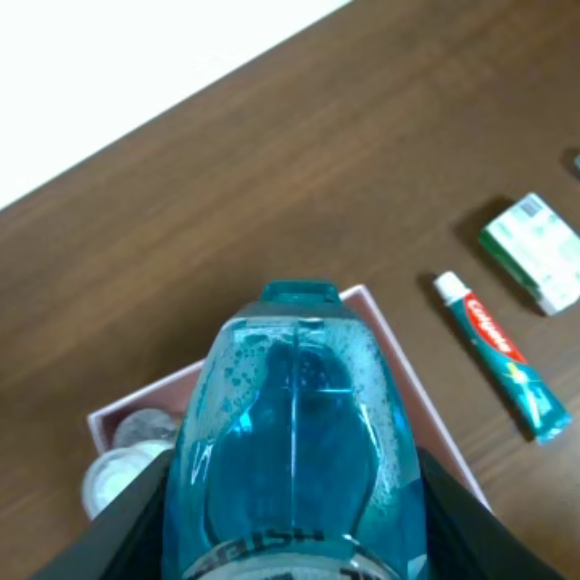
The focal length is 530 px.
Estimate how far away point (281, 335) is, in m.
0.07
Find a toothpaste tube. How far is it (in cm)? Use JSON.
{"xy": [546, 416], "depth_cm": 38.8}
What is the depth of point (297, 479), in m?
0.07
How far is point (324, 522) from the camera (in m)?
0.06
